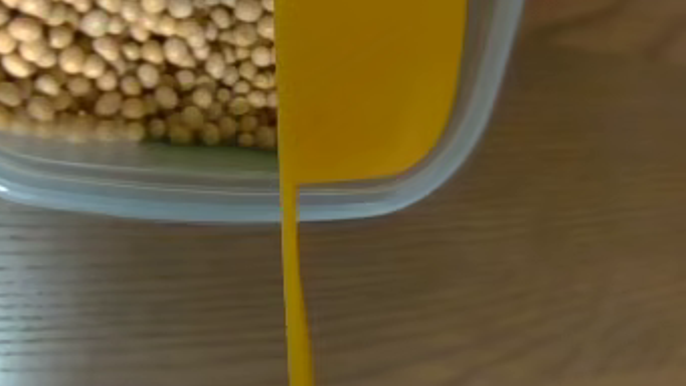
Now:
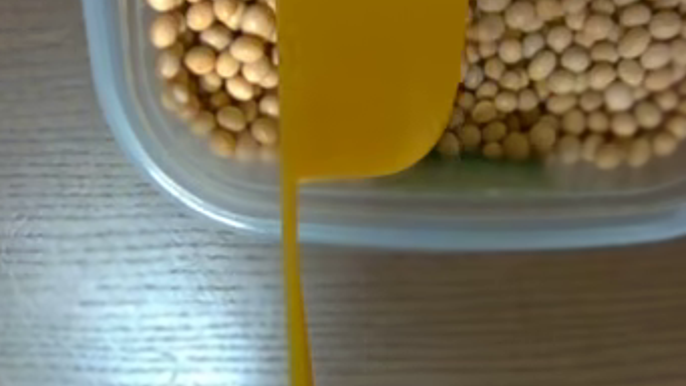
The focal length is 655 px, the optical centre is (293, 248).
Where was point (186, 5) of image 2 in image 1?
out of view
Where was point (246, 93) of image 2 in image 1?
[23, 70]
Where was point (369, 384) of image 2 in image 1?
[138, 361]
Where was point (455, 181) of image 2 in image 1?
[216, 164]
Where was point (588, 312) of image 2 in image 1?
[323, 287]
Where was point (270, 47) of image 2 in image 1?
[47, 29]
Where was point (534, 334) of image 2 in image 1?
[279, 308]
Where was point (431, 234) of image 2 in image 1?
[196, 207]
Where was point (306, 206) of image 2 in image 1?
[83, 179]
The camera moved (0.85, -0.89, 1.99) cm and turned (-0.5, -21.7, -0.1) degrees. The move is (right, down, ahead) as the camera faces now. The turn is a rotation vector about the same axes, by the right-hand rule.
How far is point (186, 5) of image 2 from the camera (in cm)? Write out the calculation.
In image 1: out of view, so can't triangulate
Estimated depth ≈ 14.6 cm
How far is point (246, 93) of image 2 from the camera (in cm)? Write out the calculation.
In image 1: (23, 70)
Lens distortion: small
Without the rotation = (23, 70) rotated by (0.5, 21.7, 0.1) degrees = (285, 77)
Parallax in x = 285 − 246 = 39 px
Pixels from centre = 285 − 293 = -8 px
Depth = (focal length × move right − pixels from centre × move ahead) ÷ parallax = (655 × 0.85 − (-8) × 1.99) ÷ 39 = (556.75 − (-15.92)) ÷ 39 = 572.67 ÷ 39 = 14.7 cm
